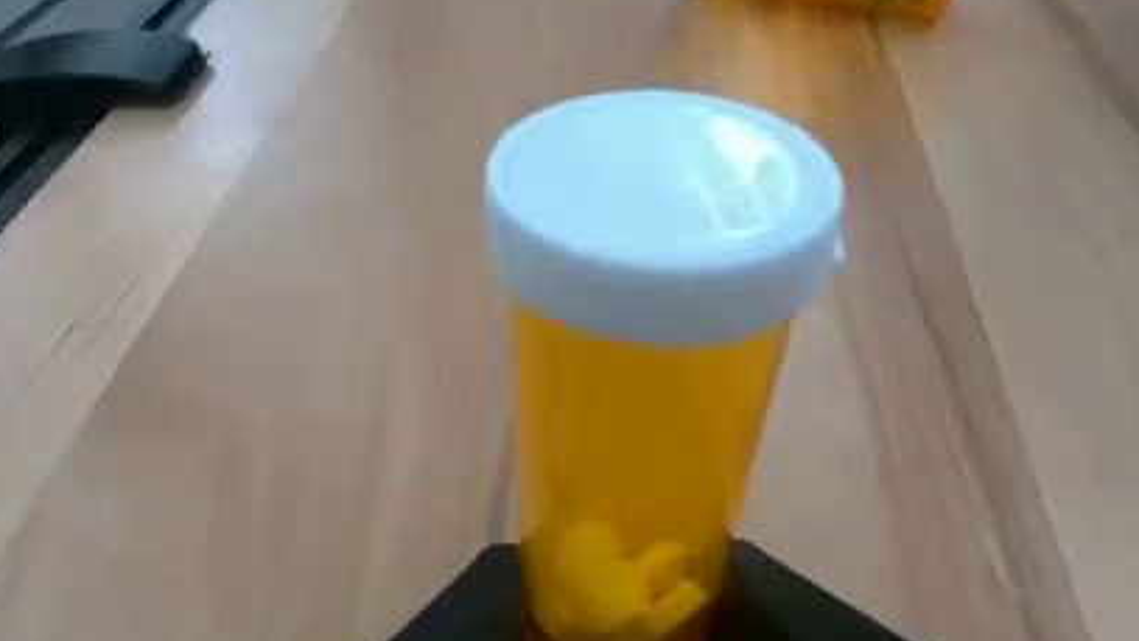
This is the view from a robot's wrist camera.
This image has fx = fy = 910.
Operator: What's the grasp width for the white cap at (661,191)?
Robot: 0.024 m
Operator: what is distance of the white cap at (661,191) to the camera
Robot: 0.064 m
